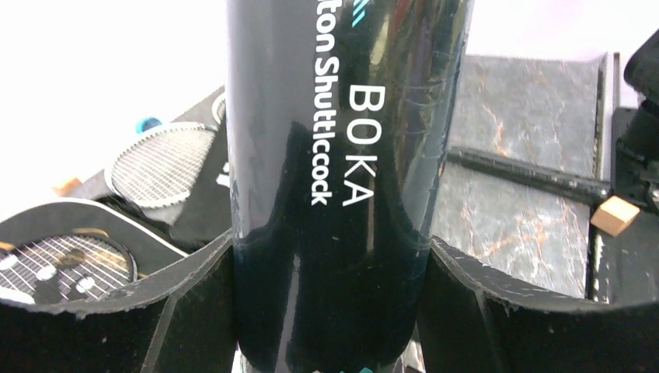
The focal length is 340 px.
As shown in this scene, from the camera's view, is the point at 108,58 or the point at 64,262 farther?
the point at 108,58

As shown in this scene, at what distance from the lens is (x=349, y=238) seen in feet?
0.27

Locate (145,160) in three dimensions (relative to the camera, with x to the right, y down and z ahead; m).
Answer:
(-0.322, -0.046, 0.568)

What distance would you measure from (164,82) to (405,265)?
28.29 inches

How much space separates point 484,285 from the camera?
0.08 metres

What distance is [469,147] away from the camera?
47.2 centimetres

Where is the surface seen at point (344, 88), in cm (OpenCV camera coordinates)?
(0.2, -2.0, 6.9)

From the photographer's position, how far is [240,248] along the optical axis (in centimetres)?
9.7

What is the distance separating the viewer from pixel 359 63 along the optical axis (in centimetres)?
6.8

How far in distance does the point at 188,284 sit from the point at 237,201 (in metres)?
0.02

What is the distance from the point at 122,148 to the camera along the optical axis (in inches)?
24.01

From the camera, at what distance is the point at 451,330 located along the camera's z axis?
0.09m

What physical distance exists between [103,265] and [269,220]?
41.3 cm

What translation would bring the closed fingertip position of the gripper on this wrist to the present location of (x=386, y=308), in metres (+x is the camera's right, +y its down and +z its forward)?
(0.016, 0.014, -0.057)

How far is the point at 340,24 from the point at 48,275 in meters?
0.50

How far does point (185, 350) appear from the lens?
0.268 ft

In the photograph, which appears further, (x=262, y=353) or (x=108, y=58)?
(x=108, y=58)

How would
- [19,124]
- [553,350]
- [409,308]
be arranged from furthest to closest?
[19,124]
[409,308]
[553,350]

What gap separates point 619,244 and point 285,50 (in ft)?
1.32

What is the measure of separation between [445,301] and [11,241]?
0.58 m

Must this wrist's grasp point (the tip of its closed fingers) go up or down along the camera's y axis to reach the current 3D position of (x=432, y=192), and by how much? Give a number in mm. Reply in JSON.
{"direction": "up", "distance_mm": 17}

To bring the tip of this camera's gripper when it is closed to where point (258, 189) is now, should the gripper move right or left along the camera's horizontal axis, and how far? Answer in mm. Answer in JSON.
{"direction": "left", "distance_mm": 17}

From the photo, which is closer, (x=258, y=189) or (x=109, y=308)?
(x=109, y=308)

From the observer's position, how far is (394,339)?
9.8 cm

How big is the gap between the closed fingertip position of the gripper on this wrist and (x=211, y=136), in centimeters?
50.6

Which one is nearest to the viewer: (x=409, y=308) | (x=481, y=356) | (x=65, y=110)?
(x=481, y=356)

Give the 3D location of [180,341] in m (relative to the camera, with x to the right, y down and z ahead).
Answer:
(-0.037, 0.037, 0.080)
